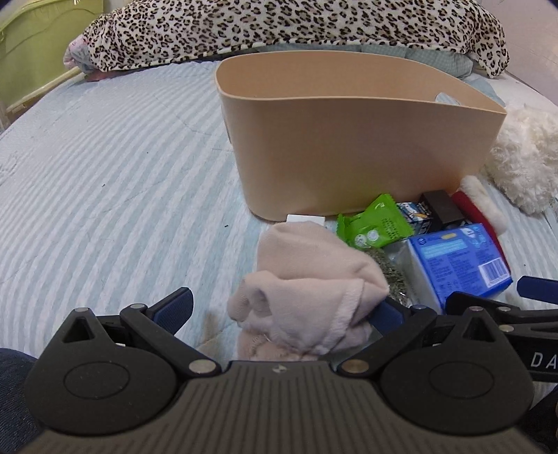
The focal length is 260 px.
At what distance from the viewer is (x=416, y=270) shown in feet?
0.540

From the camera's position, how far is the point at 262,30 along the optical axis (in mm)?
553

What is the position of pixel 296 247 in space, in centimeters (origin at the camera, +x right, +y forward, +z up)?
(0.8, 13.3, -1.0)

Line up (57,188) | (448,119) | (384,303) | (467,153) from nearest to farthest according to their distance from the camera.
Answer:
1. (384,303)
2. (448,119)
3. (467,153)
4. (57,188)

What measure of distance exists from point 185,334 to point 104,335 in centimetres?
10.6

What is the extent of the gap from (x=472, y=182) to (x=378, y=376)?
23.4 cm

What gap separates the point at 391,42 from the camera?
0.528 metres

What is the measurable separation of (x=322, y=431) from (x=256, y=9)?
2.543 ft

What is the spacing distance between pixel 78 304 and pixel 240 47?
2.339ft

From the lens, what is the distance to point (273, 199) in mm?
213

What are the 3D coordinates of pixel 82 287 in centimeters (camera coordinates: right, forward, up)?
(-17.4, 17.8, -5.3)

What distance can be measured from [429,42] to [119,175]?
0.787 m

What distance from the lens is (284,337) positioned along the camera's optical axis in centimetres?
11.7

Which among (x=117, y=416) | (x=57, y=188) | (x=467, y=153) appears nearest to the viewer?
(x=117, y=416)

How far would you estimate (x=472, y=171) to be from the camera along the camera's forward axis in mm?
218

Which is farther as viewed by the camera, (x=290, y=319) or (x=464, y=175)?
(x=464, y=175)

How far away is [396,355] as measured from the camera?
0.209ft

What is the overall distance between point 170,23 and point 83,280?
76.4cm

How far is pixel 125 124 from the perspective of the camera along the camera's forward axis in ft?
1.207

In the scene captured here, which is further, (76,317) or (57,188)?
(57,188)

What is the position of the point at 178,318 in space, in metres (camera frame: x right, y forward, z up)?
(-0.051, 0.119, -0.046)

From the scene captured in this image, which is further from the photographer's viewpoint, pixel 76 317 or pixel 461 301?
pixel 461 301

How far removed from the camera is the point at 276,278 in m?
0.121
